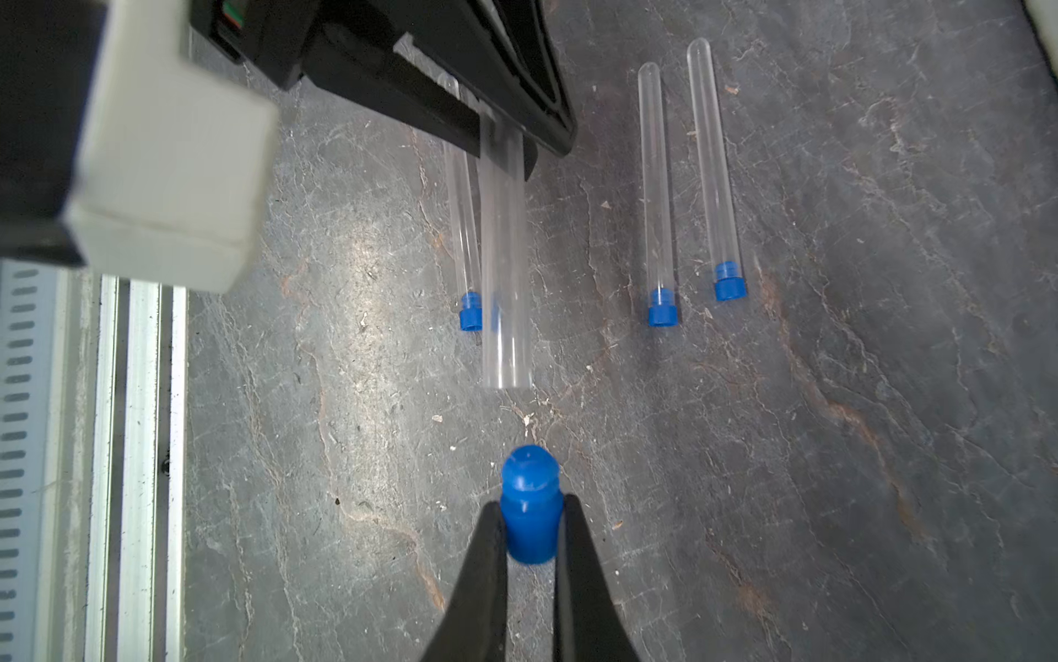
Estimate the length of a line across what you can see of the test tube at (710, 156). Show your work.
Real size ≈ 16.6 cm
Edge pixels: (693, 40), (731, 299)
Size in pixels = sqrt((731 - 693)^2 + (299 - 40)^2) = 262 px
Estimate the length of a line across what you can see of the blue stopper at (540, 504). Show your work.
Real size ≈ 1.5 cm
Edge pixels: (500, 504), (562, 504)
Size in pixels = 562 - 500 = 62 px
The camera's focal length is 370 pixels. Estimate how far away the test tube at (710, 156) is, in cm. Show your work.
Distance = focal length * real size / size in pixels = 370 * 16.6 / 262 = 23.4 cm
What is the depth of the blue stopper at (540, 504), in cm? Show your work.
Distance = focal length * real size / size in pixels = 370 * 1.5 / 62 = 9.0 cm
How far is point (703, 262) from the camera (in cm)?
23.1
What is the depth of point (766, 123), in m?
0.24
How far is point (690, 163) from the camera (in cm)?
23.9
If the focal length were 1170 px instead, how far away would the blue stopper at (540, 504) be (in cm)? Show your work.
Distance = focal length * real size / size in pixels = 1170 * 1.5 / 62 = 28.3 cm
